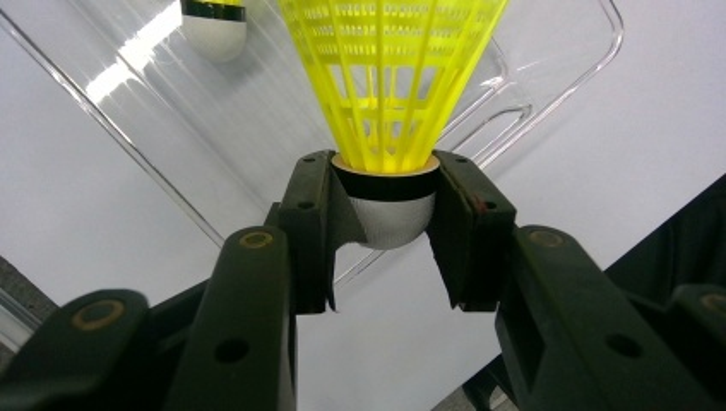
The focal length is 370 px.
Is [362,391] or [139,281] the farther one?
[362,391]

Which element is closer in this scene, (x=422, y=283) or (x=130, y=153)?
(x=130, y=153)

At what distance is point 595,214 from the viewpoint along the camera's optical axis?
228 millimetres

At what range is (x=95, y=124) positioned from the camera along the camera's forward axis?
0.597ft

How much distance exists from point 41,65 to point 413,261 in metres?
0.21

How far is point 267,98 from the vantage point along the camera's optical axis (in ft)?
0.62

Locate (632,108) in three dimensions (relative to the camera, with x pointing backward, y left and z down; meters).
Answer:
(-0.218, -0.159, -0.058)

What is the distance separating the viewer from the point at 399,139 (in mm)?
76

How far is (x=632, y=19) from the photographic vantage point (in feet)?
0.68

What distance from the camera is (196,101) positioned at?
0.19 meters

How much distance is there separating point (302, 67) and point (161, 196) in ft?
0.32

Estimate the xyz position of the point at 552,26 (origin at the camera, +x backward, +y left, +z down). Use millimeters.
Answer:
(-202, -104, -98)

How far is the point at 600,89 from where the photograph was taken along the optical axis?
213 mm

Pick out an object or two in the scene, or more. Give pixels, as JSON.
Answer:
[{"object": "yellow shuttlecock", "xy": [389, 95]}]

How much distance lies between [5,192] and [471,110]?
0.24m

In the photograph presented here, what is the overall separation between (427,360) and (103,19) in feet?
0.83

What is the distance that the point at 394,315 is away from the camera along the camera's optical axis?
22.4cm

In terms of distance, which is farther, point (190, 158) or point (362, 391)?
point (362, 391)
